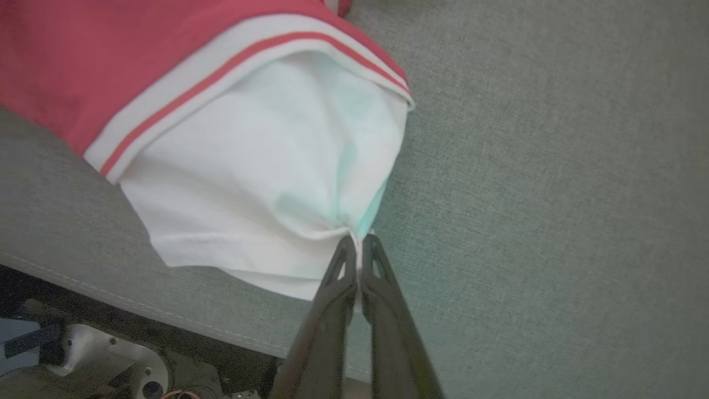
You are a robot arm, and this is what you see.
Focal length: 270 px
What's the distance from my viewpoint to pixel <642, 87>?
164mm
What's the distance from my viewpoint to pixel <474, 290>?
164mm
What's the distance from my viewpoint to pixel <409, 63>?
152mm
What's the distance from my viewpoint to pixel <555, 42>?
158mm
